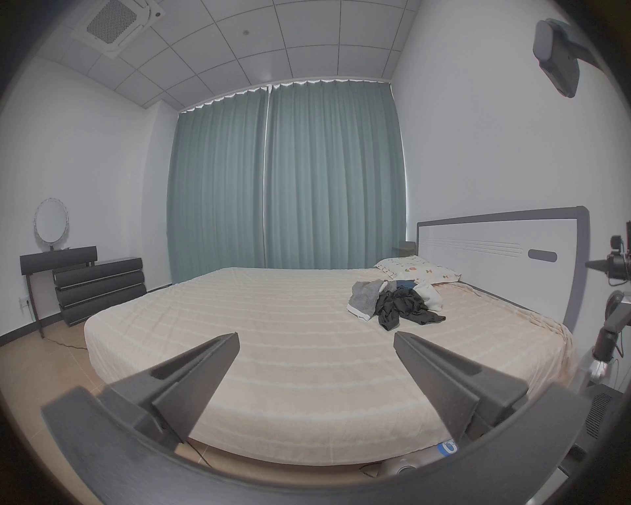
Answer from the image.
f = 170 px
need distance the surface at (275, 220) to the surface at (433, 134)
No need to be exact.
Straight line: 1.8 meters.
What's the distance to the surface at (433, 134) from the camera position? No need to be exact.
Maybe 1.1 meters.
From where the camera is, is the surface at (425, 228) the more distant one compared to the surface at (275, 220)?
No
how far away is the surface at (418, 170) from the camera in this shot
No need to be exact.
Around 1.5 meters.
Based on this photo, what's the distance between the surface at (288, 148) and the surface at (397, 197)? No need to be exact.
Around 1.4 meters, point to point.
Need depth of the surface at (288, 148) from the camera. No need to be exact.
Depth: 1.9 meters.
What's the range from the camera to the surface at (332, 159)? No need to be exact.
Somewhere near 1.9 meters.
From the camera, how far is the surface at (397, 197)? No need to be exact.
Roughly 1.9 meters.
